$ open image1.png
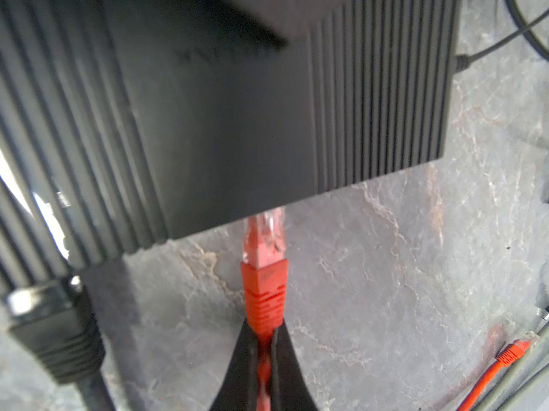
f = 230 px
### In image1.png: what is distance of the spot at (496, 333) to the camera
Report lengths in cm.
24.1 cm

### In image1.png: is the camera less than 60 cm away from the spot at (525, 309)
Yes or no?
Yes

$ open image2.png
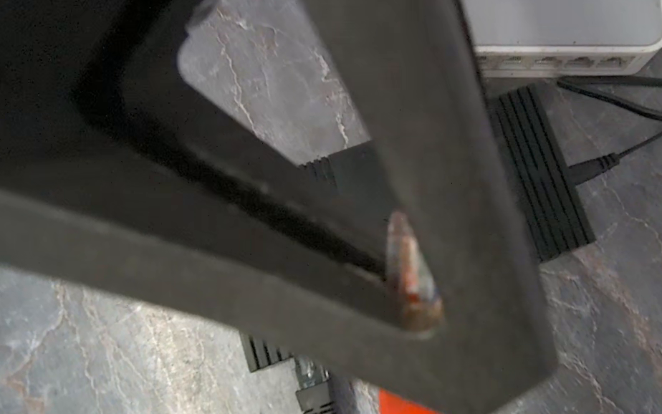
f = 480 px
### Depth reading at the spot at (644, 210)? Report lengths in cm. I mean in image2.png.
19.8 cm

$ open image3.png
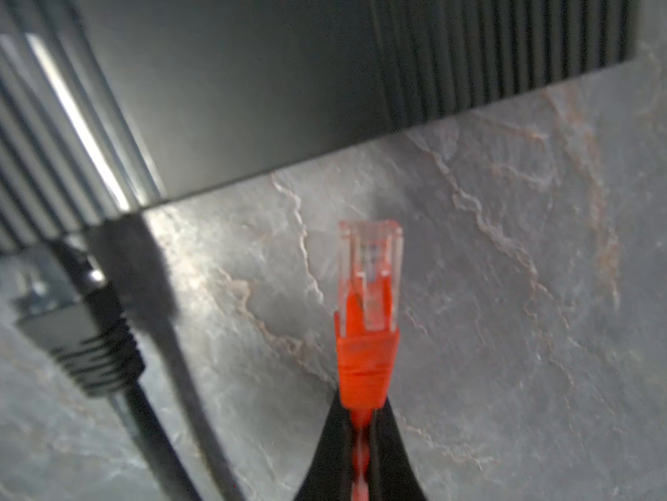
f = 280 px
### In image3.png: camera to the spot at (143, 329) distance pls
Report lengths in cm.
8.2 cm

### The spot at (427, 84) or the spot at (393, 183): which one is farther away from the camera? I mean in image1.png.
The spot at (393, 183)

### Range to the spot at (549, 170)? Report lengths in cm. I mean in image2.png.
18.1 cm

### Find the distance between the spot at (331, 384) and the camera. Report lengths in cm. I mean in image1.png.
14.1 cm

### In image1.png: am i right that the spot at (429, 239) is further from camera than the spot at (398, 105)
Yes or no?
Yes

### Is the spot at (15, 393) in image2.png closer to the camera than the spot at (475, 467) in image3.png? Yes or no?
No

